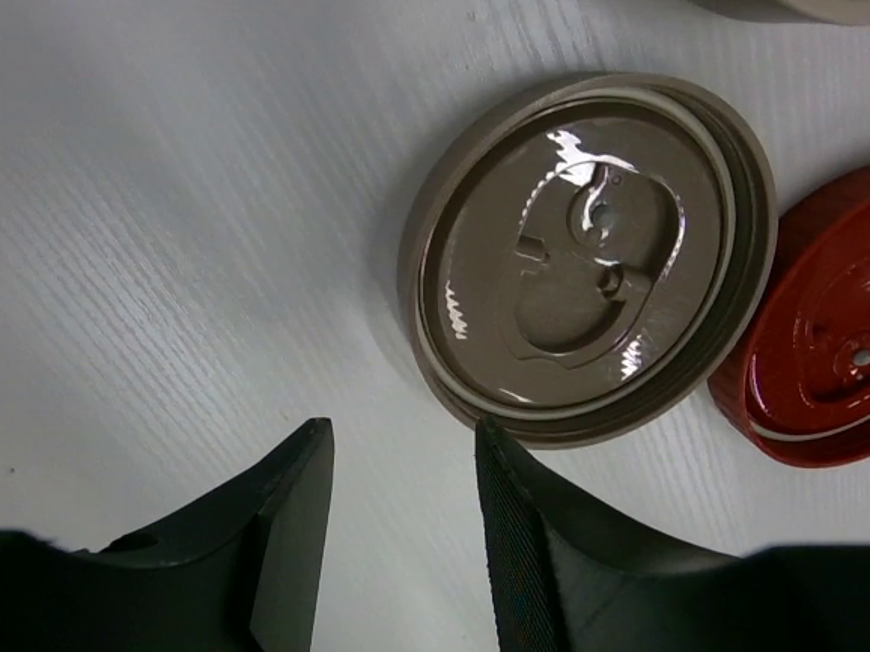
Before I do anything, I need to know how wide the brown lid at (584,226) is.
Roughly 11.5 cm
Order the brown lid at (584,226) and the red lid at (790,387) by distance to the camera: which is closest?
The brown lid
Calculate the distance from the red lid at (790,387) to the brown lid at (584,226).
Roughly 11.5 cm
